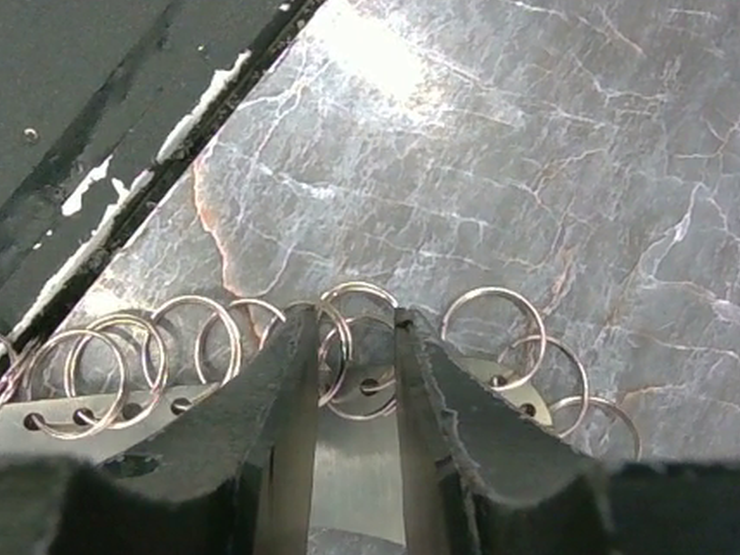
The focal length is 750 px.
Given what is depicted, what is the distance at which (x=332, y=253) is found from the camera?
0.543 feet

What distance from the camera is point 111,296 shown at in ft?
0.527

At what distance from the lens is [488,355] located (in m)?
0.173

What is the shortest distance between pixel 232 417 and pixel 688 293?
126 millimetres

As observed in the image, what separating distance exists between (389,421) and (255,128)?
7.2 cm

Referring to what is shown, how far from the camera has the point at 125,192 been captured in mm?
158

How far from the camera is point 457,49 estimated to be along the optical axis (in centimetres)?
16.3

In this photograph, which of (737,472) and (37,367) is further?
(37,367)

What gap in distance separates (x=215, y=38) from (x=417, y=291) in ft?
0.230

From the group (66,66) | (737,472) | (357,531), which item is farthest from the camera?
(357,531)

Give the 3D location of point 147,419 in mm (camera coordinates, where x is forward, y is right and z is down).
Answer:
(164, -49, 31)

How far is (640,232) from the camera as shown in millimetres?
174

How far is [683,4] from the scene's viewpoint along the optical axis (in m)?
0.168

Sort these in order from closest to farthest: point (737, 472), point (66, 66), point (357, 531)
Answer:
point (737, 472) → point (66, 66) → point (357, 531)

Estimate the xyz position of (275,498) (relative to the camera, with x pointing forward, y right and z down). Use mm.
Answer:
(78, -10, 23)

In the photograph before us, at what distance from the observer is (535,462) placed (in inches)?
3.01

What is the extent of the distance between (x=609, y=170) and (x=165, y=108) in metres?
0.100

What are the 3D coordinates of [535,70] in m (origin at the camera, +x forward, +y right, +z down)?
(0.166, 0.037, -0.047)

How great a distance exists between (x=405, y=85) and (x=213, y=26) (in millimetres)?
43

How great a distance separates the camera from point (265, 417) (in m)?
0.092

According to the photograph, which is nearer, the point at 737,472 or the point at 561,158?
the point at 737,472

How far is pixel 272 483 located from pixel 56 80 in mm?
113
